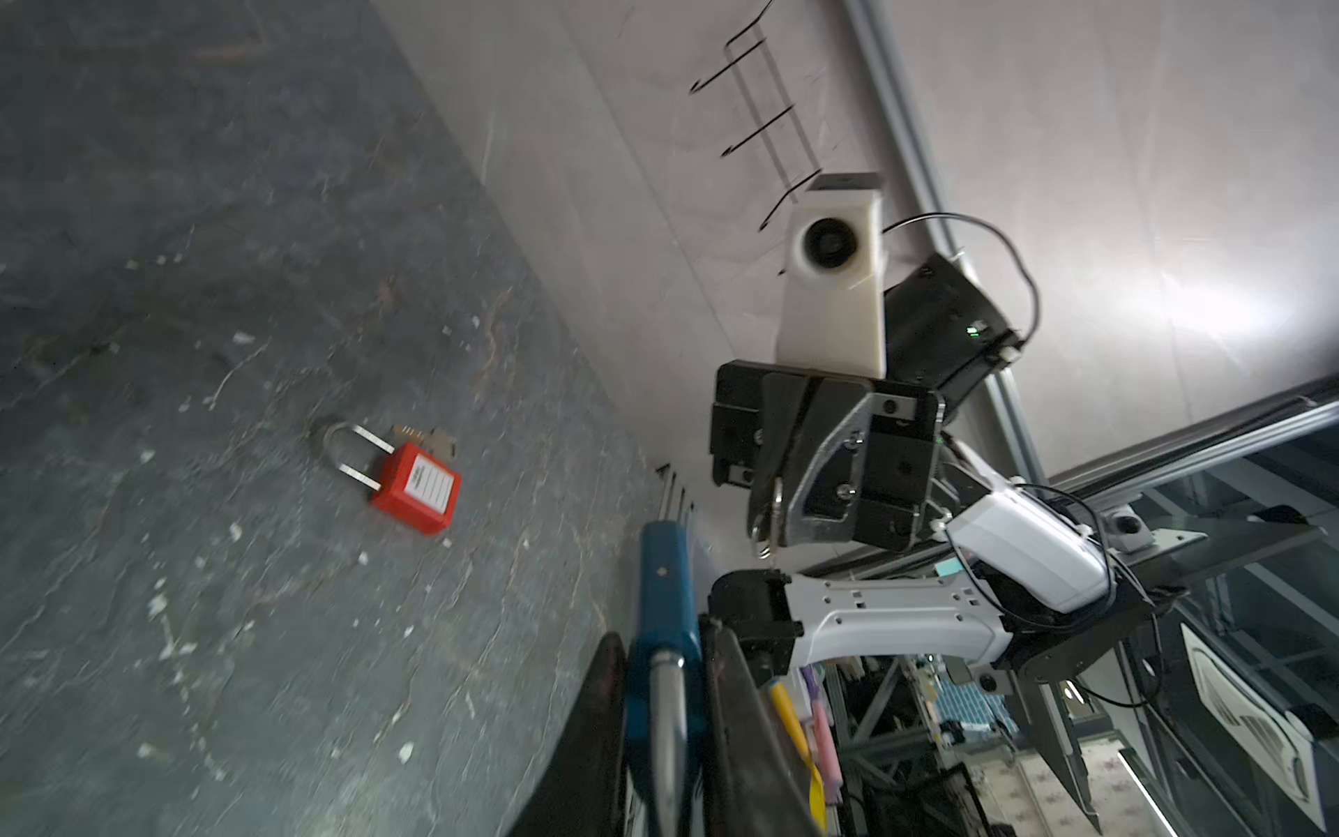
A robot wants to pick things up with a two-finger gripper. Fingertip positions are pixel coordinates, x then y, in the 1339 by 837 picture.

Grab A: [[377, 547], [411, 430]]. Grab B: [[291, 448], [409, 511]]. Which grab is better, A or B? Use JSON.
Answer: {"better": "A", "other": "finger_hits_object"}

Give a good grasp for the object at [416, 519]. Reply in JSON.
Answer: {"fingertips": [[379, 545], [414, 435]]}

